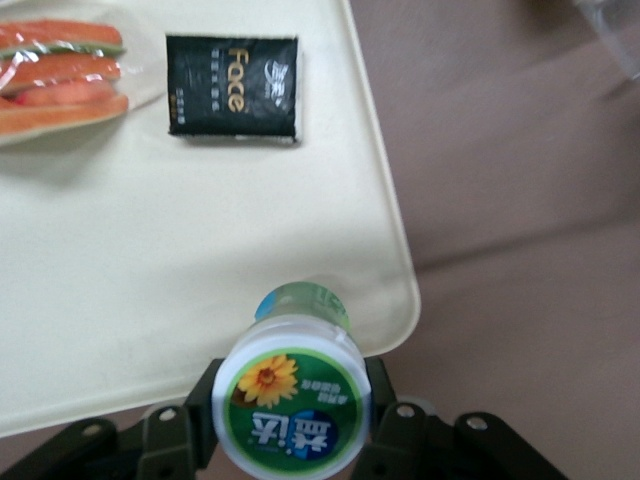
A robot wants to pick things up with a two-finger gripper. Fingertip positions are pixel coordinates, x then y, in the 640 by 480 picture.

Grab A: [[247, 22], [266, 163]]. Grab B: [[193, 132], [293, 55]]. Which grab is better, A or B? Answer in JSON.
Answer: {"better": "A", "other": "too_narrow"}

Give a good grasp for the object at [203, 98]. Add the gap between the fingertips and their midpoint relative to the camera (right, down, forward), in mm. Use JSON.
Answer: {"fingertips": [[241, 159], [242, 26]], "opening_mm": 75, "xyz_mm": [-49, -87, 228]}

